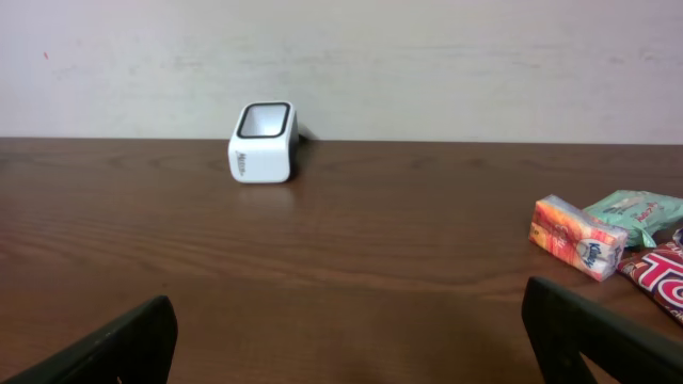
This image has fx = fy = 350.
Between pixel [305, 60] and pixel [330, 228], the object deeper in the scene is pixel [305, 60].
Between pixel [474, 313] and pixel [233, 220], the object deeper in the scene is pixel [233, 220].
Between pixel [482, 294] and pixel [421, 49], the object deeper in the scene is pixel [421, 49].
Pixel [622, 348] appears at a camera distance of 6.2cm.
